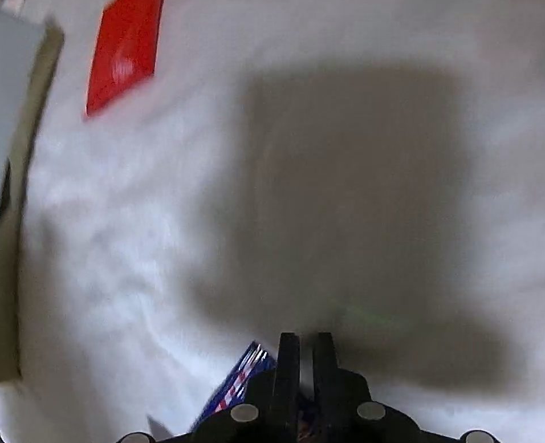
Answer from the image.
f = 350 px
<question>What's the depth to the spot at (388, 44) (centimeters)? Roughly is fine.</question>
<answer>around 12 cm</answer>
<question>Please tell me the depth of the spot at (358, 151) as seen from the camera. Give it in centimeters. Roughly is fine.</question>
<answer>around 12 cm</answer>
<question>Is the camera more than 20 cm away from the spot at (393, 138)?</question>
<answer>no</answer>
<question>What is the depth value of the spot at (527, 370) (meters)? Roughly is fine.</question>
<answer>around 0.09 m</answer>
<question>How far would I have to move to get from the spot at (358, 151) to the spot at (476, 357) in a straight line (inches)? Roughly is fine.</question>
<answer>around 3 in</answer>
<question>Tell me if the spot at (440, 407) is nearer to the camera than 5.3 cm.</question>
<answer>no</answer>
